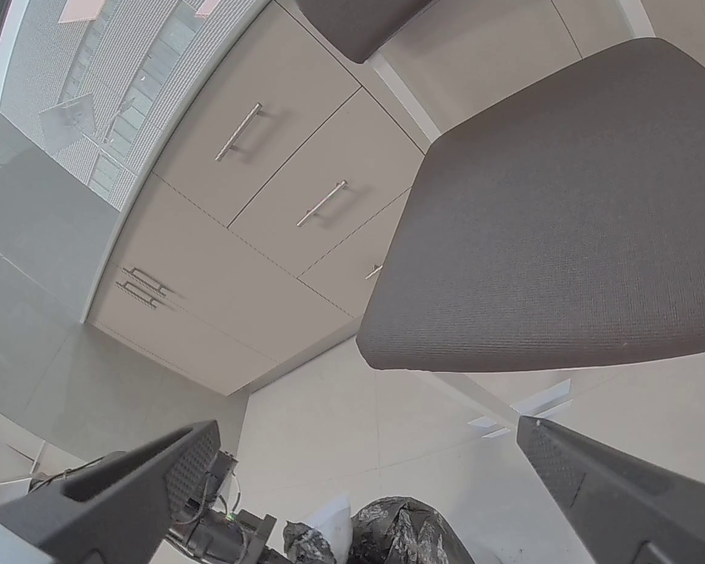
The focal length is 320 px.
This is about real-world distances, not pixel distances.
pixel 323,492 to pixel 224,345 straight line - 578 mm
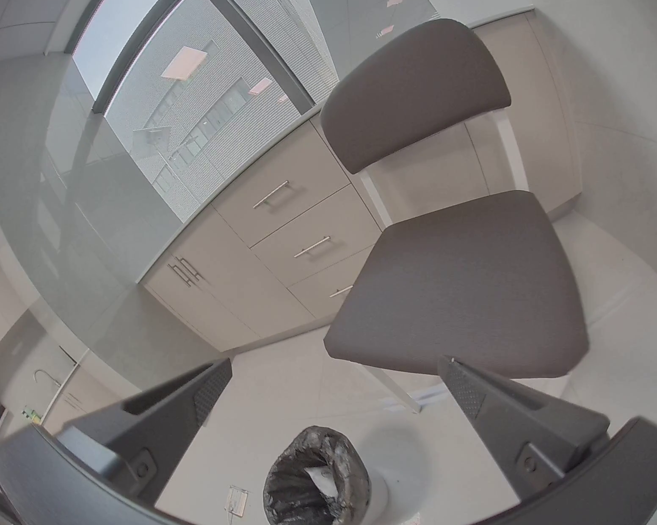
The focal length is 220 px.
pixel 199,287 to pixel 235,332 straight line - 335 mm
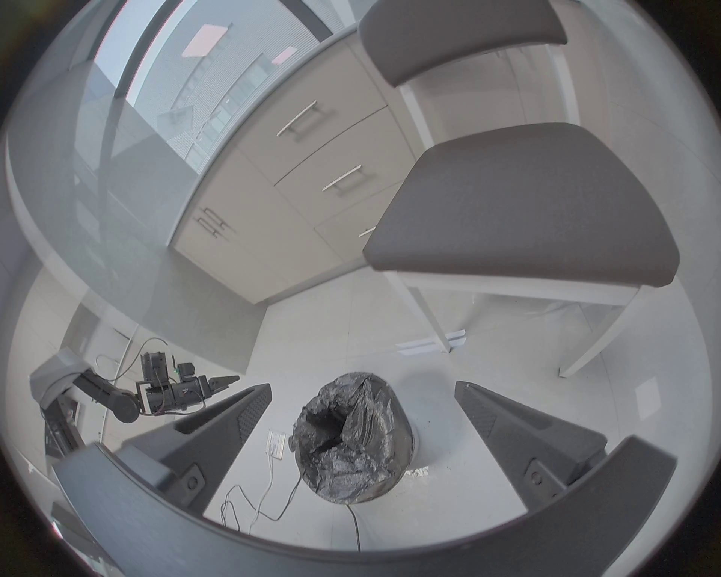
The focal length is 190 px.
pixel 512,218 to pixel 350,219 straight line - 620 mm
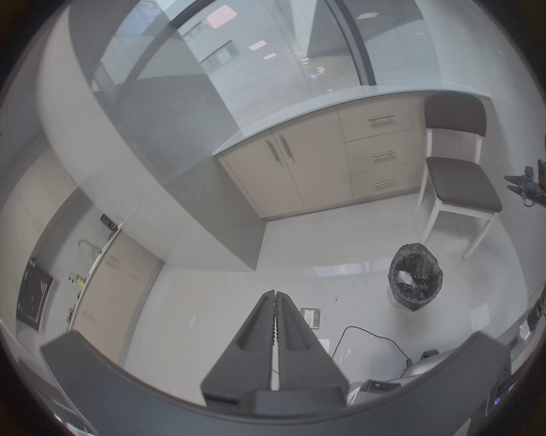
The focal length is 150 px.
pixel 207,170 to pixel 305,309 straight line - 1005 mm
